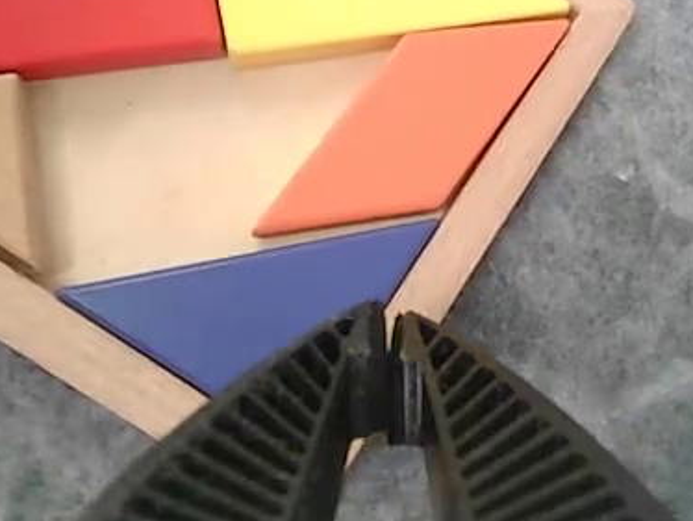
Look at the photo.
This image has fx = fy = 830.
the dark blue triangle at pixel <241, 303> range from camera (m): 0.15
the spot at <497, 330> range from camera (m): 0.17
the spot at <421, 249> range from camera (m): 0.16
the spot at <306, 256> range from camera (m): 0.16
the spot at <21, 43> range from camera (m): 0.15
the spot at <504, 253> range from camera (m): 0.17
